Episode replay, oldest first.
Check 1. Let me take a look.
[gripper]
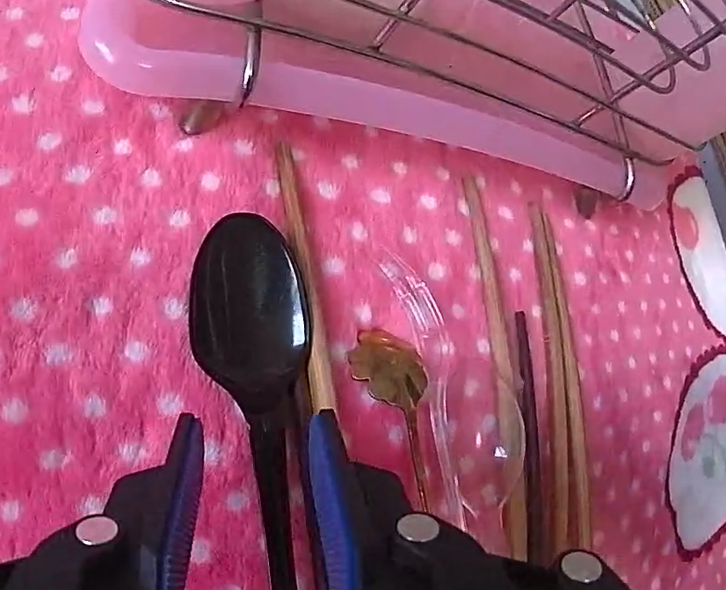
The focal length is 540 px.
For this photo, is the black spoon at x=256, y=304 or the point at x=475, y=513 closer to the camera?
the black spoon at x=256, y=304
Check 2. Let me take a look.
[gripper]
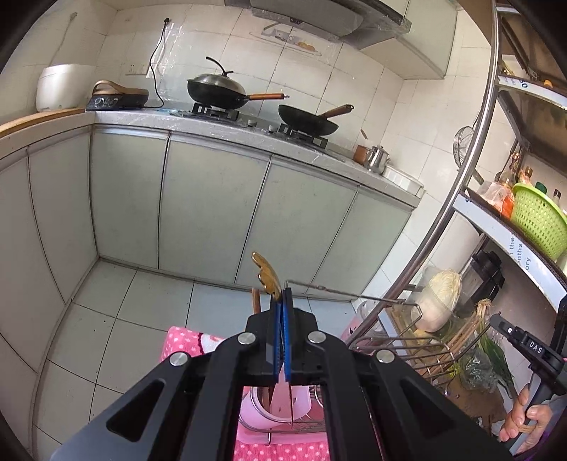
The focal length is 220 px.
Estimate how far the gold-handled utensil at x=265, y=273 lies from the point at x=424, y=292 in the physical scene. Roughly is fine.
0.54 m
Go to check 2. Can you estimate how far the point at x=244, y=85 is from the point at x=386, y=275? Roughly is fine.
1.36 m
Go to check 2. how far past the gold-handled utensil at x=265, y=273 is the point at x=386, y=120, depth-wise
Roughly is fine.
1.11 m
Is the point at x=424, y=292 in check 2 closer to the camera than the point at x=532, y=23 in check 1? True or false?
false
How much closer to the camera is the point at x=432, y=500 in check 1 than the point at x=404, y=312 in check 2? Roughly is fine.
0.35 m
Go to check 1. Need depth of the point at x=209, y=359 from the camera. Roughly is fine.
0.14 m
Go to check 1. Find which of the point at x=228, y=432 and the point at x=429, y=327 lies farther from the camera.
the point at x=429, y=327
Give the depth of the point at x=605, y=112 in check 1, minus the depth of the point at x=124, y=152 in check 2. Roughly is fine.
-0.42 m
